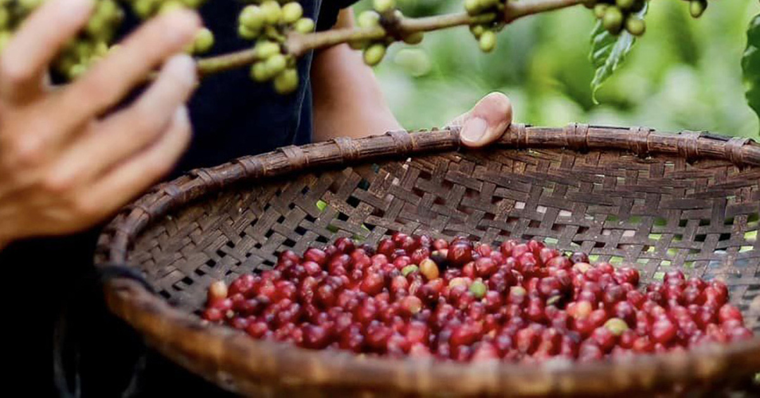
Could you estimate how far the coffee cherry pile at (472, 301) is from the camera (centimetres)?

111.0

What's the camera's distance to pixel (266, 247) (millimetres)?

1197

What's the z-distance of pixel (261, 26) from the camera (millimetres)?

936

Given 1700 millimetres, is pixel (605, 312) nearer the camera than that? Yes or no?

yes

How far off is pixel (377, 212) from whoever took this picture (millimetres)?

1265

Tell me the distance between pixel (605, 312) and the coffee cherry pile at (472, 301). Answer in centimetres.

10.1

